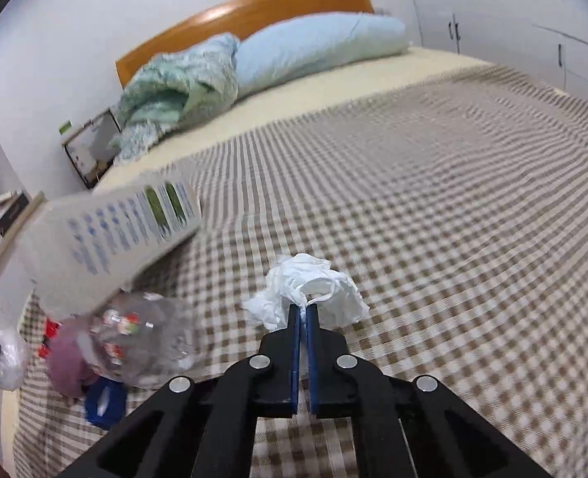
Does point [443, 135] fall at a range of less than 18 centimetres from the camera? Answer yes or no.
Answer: no
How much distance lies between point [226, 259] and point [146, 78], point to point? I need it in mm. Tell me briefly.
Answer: A string stretched from point [226, 259] to point [146, 78] would measure 862 millimetres.
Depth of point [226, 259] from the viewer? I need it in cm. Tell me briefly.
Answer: The distance from the camera to point [226, 259] is 24.3 centimetres.
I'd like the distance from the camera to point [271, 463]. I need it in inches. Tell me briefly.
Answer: The camera is separated from point [271, 463] by 4.1 inches.
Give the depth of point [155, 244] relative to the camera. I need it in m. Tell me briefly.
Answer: Measured from the camera, point [155, 244] is 0.200 metres away.
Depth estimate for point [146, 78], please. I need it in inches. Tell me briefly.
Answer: Point [146, 78] is at a depth of 26.2 inches.
